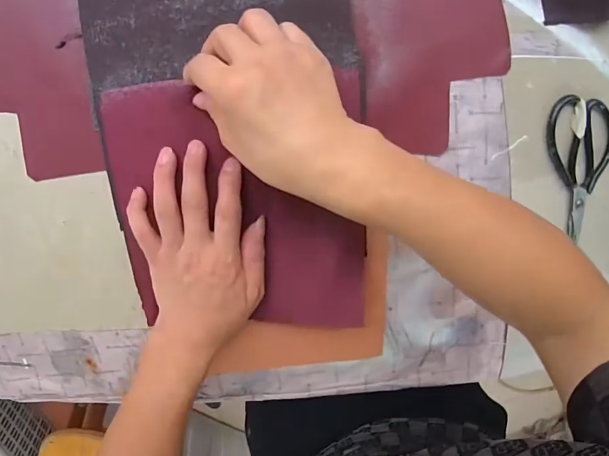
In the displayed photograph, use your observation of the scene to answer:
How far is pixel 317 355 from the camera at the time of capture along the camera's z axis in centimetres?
42.5

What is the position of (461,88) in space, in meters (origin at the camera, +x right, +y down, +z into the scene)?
(0.147, -0.134, 0.352)

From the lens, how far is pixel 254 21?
0.263 meters

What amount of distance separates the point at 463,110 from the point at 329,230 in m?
0.173

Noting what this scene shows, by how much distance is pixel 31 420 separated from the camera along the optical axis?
118.9 centimetres

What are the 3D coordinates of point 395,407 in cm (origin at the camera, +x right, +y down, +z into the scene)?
(12.5, 23.3, 50.0)

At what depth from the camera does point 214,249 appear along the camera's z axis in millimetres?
338

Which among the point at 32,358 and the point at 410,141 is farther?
the point at 32,358

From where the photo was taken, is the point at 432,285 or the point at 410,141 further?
the point at 432,285

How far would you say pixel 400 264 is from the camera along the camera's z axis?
408mm

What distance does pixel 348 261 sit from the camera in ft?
1.237

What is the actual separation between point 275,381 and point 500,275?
280 mm

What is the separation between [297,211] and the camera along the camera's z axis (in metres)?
0.370

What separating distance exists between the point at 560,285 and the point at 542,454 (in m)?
0.114

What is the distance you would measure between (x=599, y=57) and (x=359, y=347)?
43.7cm

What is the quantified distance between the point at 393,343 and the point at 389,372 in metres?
0.040

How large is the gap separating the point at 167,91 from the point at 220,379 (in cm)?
30.4

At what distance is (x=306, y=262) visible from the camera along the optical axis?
0.379 m

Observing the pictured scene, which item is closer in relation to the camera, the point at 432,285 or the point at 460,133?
the point at 460,133

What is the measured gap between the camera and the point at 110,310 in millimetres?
380

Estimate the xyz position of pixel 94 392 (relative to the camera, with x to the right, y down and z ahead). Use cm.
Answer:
(-24.7, 18.8, 41.2)
